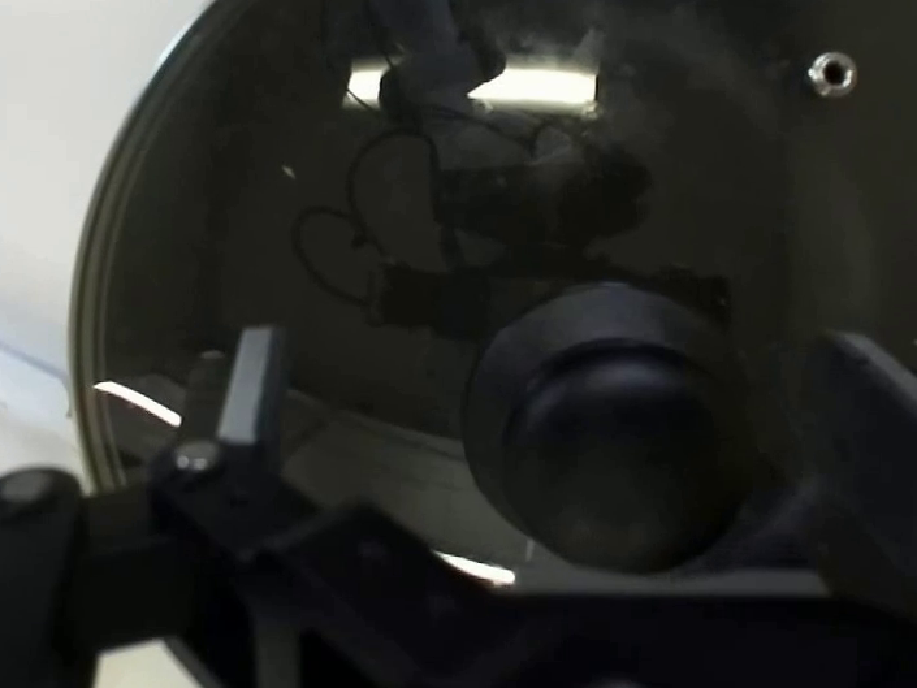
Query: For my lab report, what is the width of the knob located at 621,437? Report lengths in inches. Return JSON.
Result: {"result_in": 2.1}
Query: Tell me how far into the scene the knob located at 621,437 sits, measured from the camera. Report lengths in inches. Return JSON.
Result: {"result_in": 6.9}
